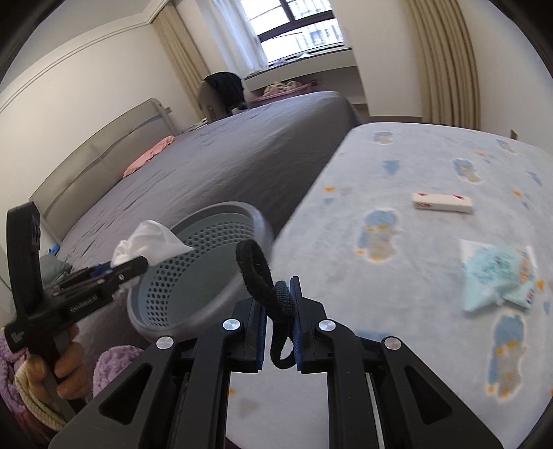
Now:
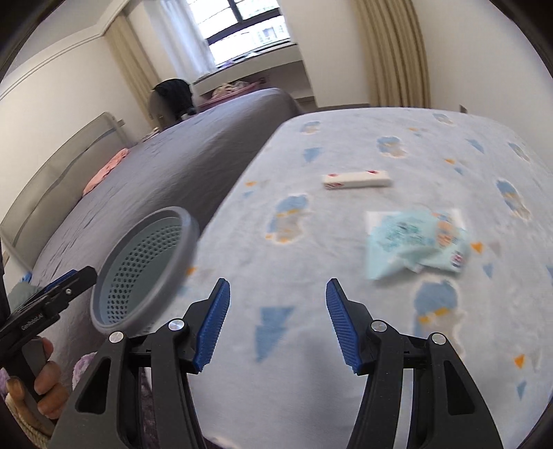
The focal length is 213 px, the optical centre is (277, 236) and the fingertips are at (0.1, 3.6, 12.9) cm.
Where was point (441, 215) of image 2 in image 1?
[523, 252]
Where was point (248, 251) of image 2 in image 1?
[336, 265]
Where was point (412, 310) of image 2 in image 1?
[492, 342]
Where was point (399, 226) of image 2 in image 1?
[494, 260]
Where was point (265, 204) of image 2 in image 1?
[351, 215]
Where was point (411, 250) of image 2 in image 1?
[503, 285]
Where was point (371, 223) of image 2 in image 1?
[465, 252]
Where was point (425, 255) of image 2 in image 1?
[509, 290]
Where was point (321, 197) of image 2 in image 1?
[410, 216]
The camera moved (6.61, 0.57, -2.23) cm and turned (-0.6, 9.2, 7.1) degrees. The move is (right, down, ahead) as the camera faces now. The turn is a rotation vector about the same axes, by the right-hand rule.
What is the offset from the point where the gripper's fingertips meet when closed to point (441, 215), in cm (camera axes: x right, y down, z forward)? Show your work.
Match in image 1: (523, 252)
Lens distortion: too large to triangulate
Depth ≈ 15.2 cm
Right of the camera ≈ 15.0 cm
Down from the camera ≈ -1.9 cm
From the fingertips = (right, down, depth) - fingertips = (15.0, -1.9, 15.2) - (0.1, 3.6, 12.9) = (14.9, -5.5, 2.3) cm
Between the fingers? no
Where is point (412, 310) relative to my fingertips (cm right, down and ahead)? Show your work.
Match in image 1: (492, 342)
Lens distortion: too large to triangulate
Depth ≈ 14.6 cm
Right of the camera ≈ 11.4 cm
Down from the camera ≈ 6.3 cm
From the fingertips = (right, down, depth) - fingertips = (11.4, 6.3, 14.6) - (0.1, 3.6, 12.9) = (11.3, 2.7, 1.7) cm
Between the fingers? no
